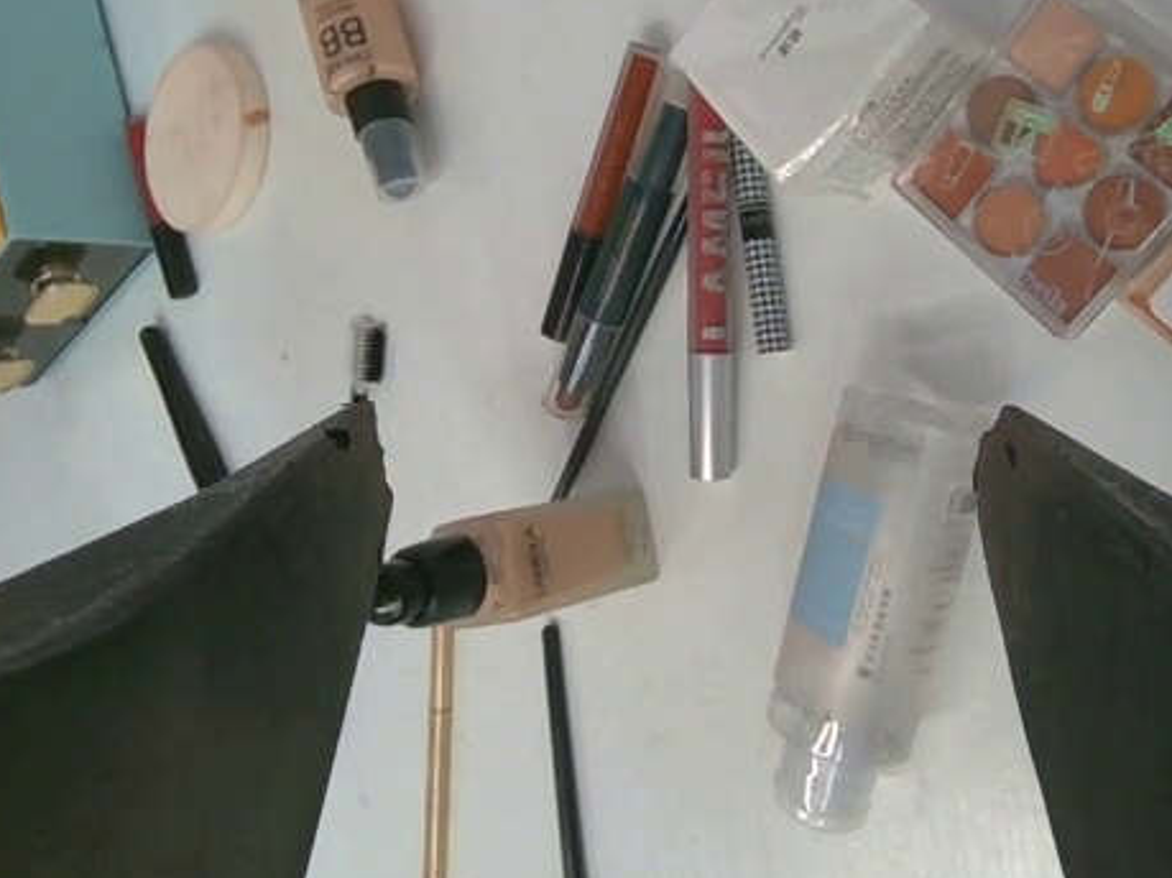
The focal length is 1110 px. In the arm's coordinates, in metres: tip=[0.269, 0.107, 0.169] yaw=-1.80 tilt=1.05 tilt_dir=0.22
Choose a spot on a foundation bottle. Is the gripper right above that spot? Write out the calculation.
Foundation bottle: pixel (514, 565)
Going straight down, the gripper lands at: (1073, 367)
Offset right in the picture ~ -0.139 m
Offset up in the picture ~ -0.058 m
Picture right, in the arm's axes = (cos(yaw), sin(yaw)) = (cos(-1.80), sin(-1.80)) = (-0.227, -0.974)
Picture up, in the arm's axes = (-sin(yaw), cos(yaw)) = (0.974, -0.227)
Move = offset right * picture right + offset up * picture up = -0.139 * (-0.227, -0.974) + (-0.058) * (0.974, -0.227) = (-0.025, 0.149) m
Target = tip + move = (0.269, 0.107) + (-0.025, 0.149) = (0.244, 0.256) m
Length of the move = sqrt((-0.025)**2 + 0.149**2) = 0.151 m
Lined up (within 0.02 m)? 0.151 >= 0.02, so no
